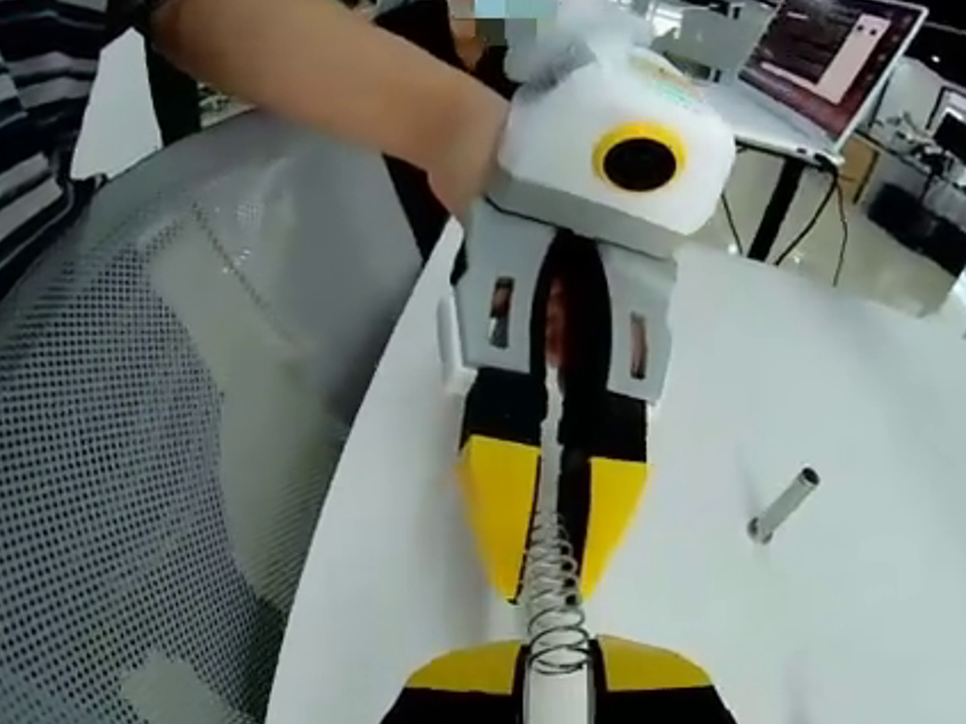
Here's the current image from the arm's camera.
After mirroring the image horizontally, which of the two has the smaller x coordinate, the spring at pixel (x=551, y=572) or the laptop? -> the laptop
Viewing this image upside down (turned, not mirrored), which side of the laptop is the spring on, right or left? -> right
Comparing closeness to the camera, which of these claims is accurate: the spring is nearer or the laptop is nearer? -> the spring is nearer
